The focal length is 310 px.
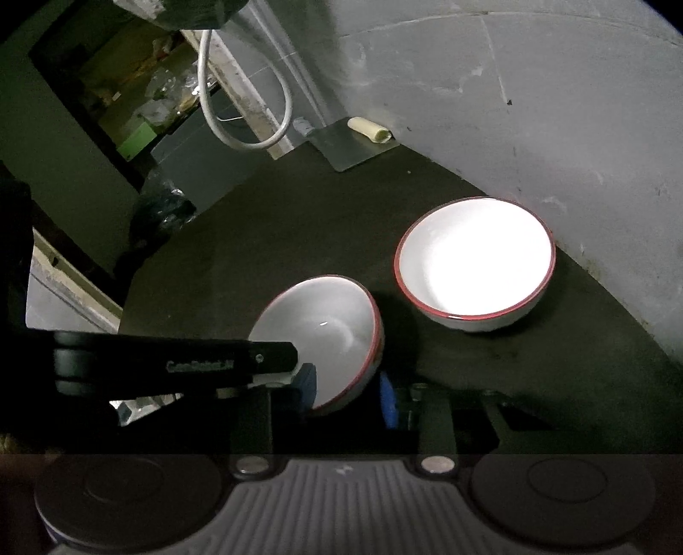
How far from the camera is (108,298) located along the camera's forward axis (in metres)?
0.806

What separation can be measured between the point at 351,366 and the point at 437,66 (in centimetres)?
20.7

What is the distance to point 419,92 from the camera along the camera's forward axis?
22.3cm

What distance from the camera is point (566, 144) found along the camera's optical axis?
12.0 centimetres

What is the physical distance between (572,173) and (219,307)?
0.309 meters

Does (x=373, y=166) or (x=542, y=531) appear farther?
(x=373, y=166)

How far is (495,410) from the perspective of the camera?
7.7 cm

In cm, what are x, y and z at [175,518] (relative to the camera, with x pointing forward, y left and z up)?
(3.6, 2.8, -3.6)

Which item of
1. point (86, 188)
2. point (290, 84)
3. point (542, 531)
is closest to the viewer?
point (542, 531)

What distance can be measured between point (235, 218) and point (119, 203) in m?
1.672

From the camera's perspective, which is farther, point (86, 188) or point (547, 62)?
point (86, 188)

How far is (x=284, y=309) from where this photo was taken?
189mm

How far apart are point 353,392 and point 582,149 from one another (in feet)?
0.539

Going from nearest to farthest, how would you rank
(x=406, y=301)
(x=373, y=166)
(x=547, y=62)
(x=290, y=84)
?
(x=547, y=62), (x=406, y=301), (x=373, y=166), (x=290, y=84)

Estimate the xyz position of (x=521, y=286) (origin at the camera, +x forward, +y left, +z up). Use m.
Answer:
(0.138, -0.085, 0.005)

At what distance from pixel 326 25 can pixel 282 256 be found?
0.274m

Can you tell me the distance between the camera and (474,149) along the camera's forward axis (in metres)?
0.213

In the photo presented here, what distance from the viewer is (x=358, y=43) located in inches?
9.52

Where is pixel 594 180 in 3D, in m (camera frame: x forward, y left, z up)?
(0.116, -0.124, 0.058)

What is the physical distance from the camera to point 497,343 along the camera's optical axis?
0.527ft

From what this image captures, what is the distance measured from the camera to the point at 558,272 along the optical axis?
165mm

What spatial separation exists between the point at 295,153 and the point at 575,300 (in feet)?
1.436

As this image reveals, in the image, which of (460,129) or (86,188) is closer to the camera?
(460,129)
